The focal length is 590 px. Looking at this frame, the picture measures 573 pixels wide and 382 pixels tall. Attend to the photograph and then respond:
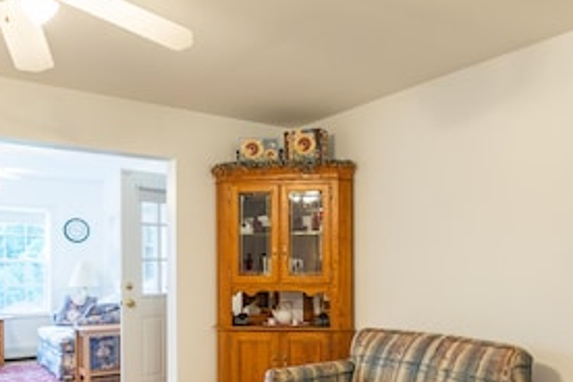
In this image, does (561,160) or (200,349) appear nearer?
(561,160)

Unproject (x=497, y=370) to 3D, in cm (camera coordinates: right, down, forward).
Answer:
(109, 93, 286)

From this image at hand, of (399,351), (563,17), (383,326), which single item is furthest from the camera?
(383,326)

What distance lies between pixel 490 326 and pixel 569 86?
1.40 metres

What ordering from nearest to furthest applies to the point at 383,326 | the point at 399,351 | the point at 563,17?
the point at 563,17 < the point at 399,351 < the point at 383,326

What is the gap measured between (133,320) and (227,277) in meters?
1.04

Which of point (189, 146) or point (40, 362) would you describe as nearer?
point (189, 146)

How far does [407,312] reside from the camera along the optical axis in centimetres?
394

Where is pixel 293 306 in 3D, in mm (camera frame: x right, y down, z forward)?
(66, 936, 4617)

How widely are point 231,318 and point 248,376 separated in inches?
18.5

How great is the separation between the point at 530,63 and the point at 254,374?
2.89m

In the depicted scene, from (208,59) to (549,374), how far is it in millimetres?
2625

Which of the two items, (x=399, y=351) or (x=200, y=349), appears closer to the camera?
(x=399, y=351)

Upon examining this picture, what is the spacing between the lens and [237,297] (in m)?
4.60

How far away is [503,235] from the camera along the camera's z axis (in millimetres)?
3289

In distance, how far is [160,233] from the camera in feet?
17.8

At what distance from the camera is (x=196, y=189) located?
15.6 ft

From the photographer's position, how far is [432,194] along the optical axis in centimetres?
382

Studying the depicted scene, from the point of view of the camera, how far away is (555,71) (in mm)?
3110

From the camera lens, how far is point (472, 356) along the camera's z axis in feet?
9.93

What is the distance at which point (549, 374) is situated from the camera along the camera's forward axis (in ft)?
9.66

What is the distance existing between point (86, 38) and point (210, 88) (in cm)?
102

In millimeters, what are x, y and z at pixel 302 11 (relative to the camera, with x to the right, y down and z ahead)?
(87, -841, 2943)
